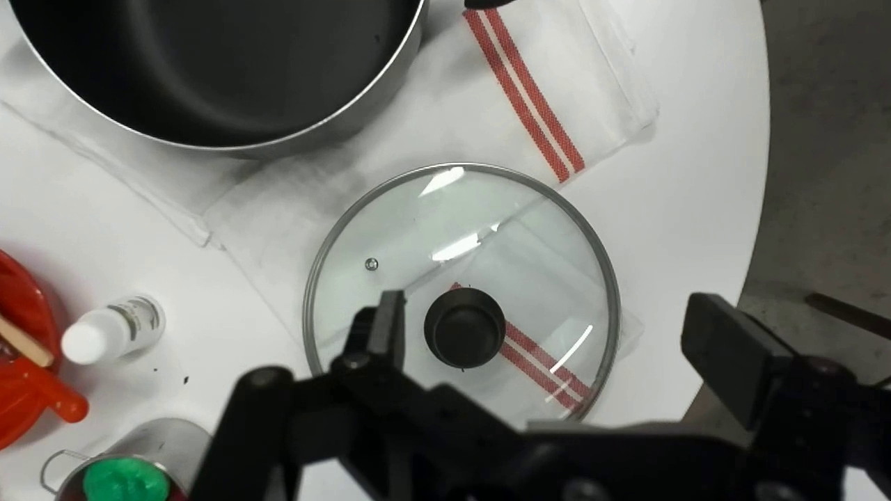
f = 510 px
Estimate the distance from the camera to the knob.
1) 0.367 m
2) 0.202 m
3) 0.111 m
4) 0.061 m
1
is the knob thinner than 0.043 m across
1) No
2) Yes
1
